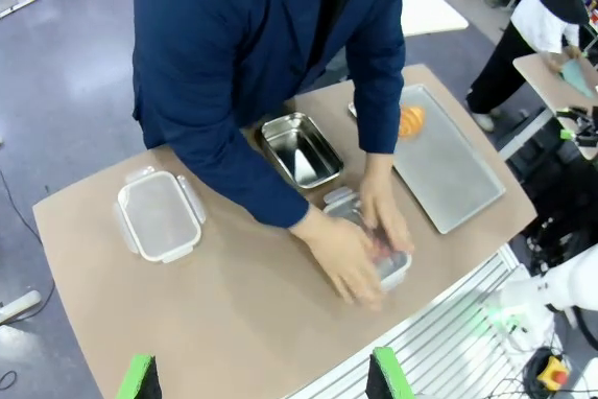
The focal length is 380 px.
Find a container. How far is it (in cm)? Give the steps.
Position in the image: (295, 143)
Edges: (275, 119), (324, 183)
Apparent size = √((324 - 275)² + (183 - 119)²) = 81 px
Real size ≈ 18.4 cm
Depth = focal length × real size / apparent size = 380 × 18.4 / 81 = 86.3 cm
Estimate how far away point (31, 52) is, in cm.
202.0
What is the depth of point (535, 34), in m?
1.324
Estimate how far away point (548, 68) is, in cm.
146.2
